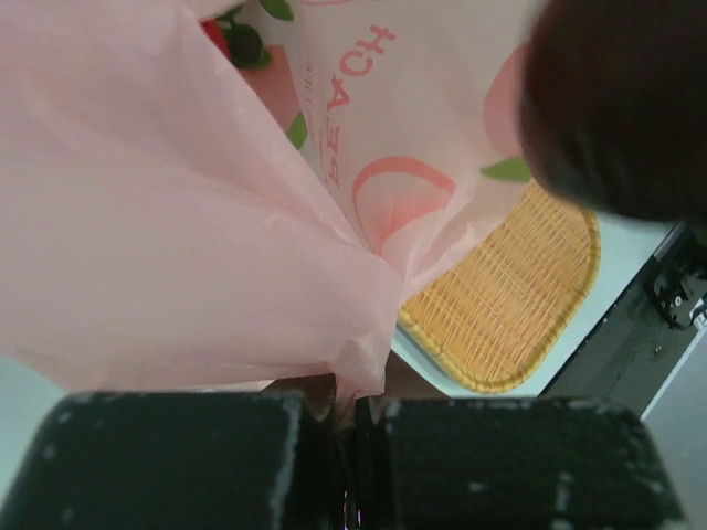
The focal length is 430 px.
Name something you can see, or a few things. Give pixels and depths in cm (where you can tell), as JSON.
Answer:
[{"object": "red fruit", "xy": [215, 36]}, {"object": "woven mat", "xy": [519, 308], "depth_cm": 35.8}, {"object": "pink plastic bag", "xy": [166, 221]}]

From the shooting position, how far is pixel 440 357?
314 millimetres

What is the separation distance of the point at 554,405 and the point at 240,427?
0.024 metres

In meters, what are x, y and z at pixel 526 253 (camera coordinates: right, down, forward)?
(0.149, -0.008, 0.363)

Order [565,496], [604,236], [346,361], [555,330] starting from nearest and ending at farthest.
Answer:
[565,496] → [346,361] → [555,330] → [604,236]

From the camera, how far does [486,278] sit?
1.143 ft

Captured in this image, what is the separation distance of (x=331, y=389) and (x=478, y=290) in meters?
0.284

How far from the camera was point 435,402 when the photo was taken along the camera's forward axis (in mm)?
33

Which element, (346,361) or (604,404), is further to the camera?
(346,361)

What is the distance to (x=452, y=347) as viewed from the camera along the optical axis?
1.069ft

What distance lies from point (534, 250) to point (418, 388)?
12.61 inches

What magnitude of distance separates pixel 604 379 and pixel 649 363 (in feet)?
0.222

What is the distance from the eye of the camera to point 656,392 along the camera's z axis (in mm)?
450

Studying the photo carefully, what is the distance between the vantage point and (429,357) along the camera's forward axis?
33.1 centimetres

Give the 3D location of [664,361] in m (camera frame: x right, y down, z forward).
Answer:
(0.339, 0.108, 0.453)

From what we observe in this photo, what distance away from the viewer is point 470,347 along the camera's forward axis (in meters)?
0.336

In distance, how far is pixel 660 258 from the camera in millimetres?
451
